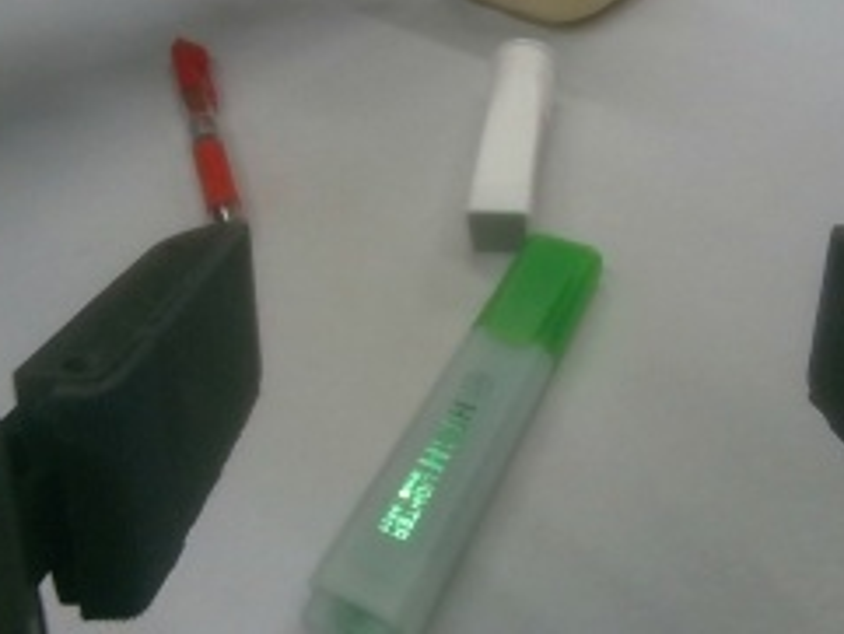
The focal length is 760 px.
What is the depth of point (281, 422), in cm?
20.0
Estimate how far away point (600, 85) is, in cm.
30.3
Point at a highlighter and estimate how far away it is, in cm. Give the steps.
Pixel: (467, 432)
Endpoints: (412, 420), (506, 468)
Apparent size = √((506 - 412)² + (468 - 420)²) = 106 px
Actual size ≈ 2.4 cm
Depth = focal length · actual size / apparent size = 760 · 2.4 / 106 = 17.2 cm
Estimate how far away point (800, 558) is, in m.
0.16
